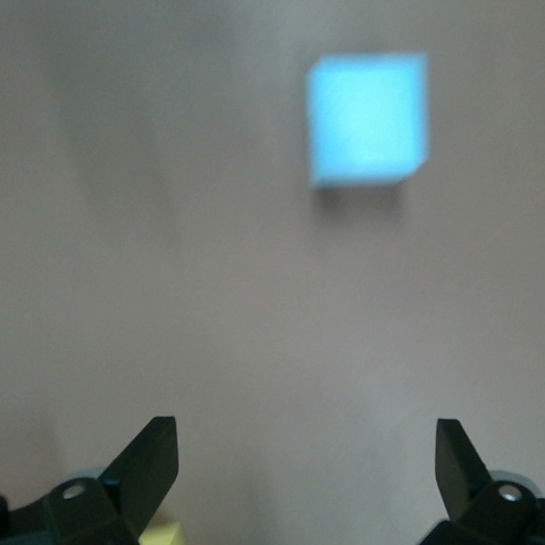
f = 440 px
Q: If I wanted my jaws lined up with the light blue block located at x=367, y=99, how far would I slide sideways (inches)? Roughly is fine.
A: Just about 1in right.
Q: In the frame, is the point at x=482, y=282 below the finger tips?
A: No.
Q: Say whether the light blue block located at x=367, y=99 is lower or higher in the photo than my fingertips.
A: In the photo, the light blue block located at x=367, y=99 appears higher than the fingertips.
